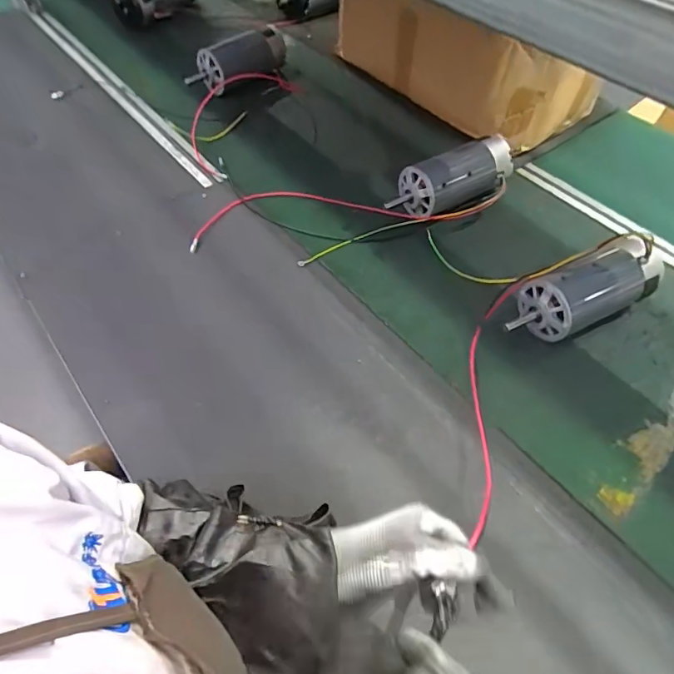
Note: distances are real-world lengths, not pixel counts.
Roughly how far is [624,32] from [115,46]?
43.01 inches

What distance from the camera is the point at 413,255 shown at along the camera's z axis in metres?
0.68

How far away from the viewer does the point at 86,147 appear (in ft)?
2.78

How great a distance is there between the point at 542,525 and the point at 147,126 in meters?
0.88

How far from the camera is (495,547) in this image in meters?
0.43

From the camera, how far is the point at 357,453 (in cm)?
50.1

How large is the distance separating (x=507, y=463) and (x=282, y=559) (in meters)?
0.26

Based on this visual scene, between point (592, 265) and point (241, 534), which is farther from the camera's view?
point (592, 265)

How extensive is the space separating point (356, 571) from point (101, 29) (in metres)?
1.32

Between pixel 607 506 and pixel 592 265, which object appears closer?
pixel 607 506

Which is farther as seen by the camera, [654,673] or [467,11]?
[654,673]

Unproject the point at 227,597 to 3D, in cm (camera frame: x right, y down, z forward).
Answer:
(-8.8, 21.0, 37.7)

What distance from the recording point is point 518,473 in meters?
0.49

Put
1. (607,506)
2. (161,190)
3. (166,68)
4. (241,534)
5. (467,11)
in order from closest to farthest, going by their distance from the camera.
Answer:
(467,11), (241,534), (607,506), (161,190), (166,68)

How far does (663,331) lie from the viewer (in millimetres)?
615

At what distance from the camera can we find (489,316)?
0.59 meters

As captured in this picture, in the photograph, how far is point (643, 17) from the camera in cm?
23.0

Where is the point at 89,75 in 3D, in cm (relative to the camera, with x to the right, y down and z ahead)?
(-51.3, -54.2, 97.3)

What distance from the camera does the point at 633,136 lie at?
0.97 meters

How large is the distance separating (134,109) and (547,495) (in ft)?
3.06

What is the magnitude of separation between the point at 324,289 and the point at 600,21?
1.428 ft

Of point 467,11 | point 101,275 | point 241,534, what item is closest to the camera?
point 467,11

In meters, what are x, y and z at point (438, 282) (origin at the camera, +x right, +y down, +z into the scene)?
(0.139, -0.074, 0.639)
